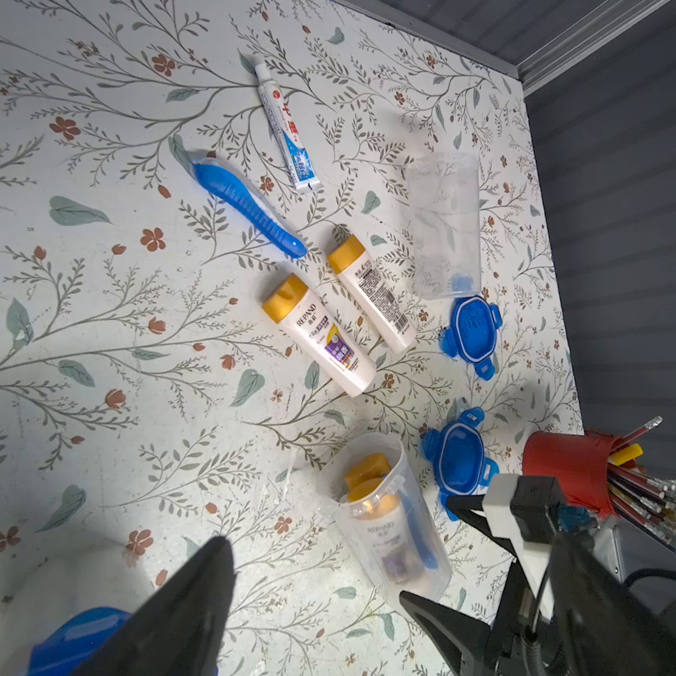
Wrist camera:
lateral correction for the white-and-blue toothpaste tube located at (284, 128): 3.5in left
TCP lateral offset to the round blue clip lid located at (459, 457): 3.5in right
distance from camera to the white-and-blue toothpaste tube located at (284, 128): 13.3in
the white-and-blue toothpaste tube located at (284, 128) up/down offset (gripper frame): 3.6in up
